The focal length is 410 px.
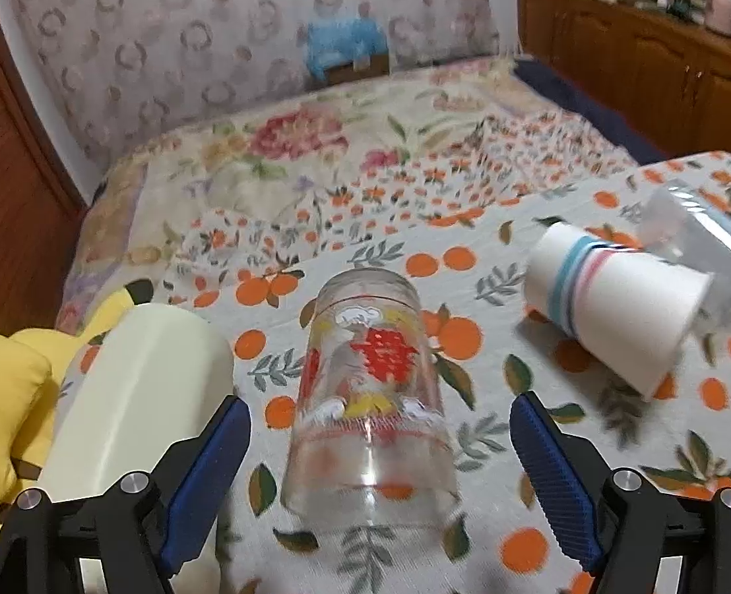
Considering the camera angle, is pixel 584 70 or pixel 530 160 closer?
pixel 530 160

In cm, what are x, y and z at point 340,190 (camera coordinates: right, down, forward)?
(-5.1, -21.2, 78.8)

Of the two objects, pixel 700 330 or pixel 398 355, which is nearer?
pixel 398 355

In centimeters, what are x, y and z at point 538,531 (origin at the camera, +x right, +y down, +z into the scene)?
(7.3, 10.2, 14.3)

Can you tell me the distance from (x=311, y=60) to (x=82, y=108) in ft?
3.779

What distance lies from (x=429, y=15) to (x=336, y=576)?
209.5 cm

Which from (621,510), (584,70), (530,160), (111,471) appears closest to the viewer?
(621,510)

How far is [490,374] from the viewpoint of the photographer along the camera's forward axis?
0.199 meters

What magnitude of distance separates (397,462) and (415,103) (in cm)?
109.4

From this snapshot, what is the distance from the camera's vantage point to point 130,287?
553mm

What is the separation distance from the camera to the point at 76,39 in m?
1.207

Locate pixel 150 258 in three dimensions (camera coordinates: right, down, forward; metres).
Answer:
(-0.414, -0.072, 0.701)

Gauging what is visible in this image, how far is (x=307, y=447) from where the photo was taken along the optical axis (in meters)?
0.133

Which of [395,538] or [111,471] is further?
[395,538]

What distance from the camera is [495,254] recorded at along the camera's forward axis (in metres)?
0.252

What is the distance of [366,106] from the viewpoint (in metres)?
1.056

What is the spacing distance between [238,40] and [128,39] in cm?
52.6

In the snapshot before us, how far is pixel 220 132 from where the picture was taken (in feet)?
3.586

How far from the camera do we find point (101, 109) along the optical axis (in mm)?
1499

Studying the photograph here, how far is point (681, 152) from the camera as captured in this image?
1.084 m

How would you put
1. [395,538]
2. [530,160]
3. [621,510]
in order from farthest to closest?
[530,160]
[395,538]
[621,510]

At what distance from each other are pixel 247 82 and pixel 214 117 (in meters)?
0.234

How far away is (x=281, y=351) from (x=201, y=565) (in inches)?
5.23
